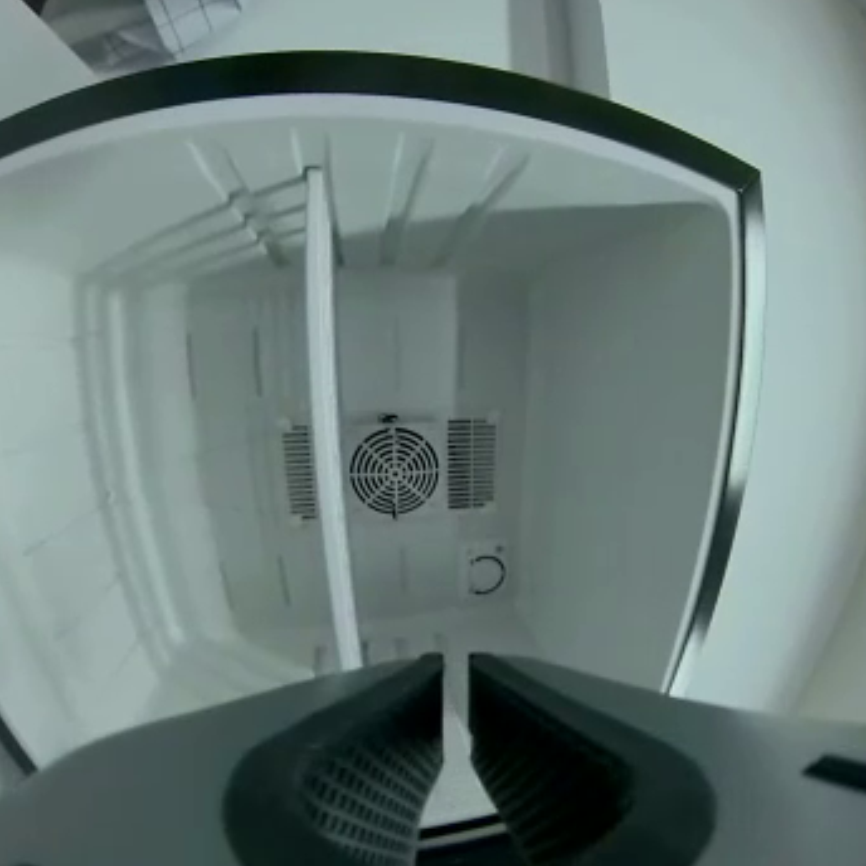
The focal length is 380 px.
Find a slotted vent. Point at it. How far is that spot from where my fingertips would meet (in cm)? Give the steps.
Where the fingertips would meet: at (483, 643), depth ≈ 11.0 cm
Slotted vent: at (469, 449), depth ≈ 35.6 cm
Forward = object depth − fingertip depth = 35.6 − 11.0 = 24.6 cm
Right of the fingertips ≈ 0.3 cm
Down from the fingertips ≈ -7.2 cm
Straight-line distance = √(forward² + right² + down²) = √(24.6² + 0.3² + (-7.2)²) = 25.6 cm
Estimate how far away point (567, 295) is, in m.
0.27
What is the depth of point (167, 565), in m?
0.32
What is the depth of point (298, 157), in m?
0.13
